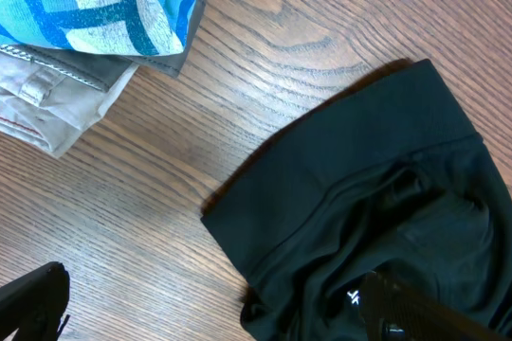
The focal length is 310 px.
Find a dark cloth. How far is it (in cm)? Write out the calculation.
Position in the image: (372, 193)
Edge pixels: (255, 291), (497, 170)
Span in pixels = sqrt((497 - 255)**2 + (291 - 170)**2) = 271 px
Physical span ~ 18.0 cm
Distance from the camera = focal length * physical span / span in pixels = 310 * 18.0 / 271 = 20.6 cm
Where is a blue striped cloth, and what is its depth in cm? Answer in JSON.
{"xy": [130, 27], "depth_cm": 11.4}
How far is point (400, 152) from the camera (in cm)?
20.8
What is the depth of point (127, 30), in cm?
11.5
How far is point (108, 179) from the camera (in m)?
0.211
